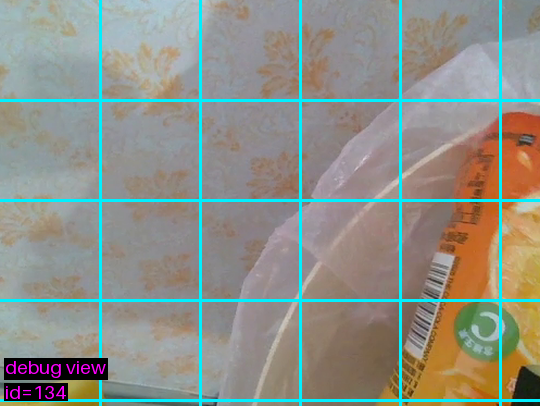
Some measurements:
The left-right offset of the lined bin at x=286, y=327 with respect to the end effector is 0.008 m to the left.
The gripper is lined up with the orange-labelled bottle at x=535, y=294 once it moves 0.067 m to the right and 0.000 m up.
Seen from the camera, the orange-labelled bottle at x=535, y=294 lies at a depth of 0.125 m.
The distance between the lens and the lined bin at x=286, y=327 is 0.176 m.
